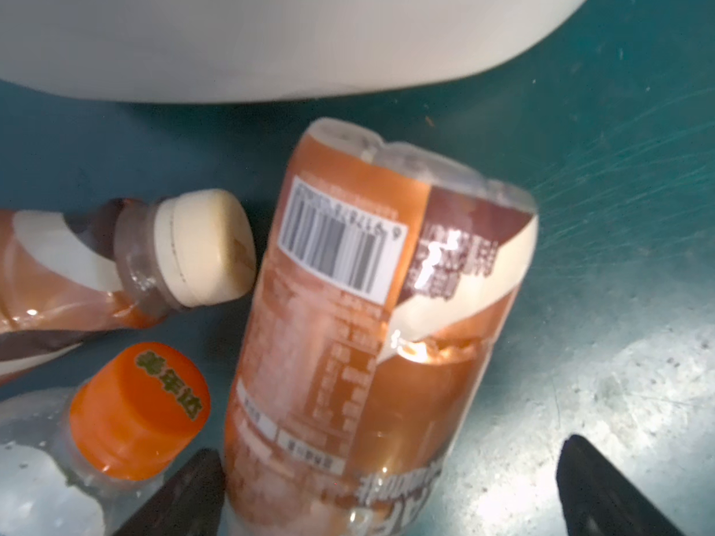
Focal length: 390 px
(1) Where should a highlight box go to cover the white cap near (202, 226), right or left?
Solution: Left
(2) If an ultrasonic sensor beside the lens pinged both, which echo would return last: the brown-label bottle near (402, 243) or the white cap near (202, 226)?
Solution: The white cap
(3) To crop away whatever lies beyond the white cap near (202, 226), on the side opposite the brown-label bottle near (402, 243), which edge of the image would you trim, right or left?
Solution: Left
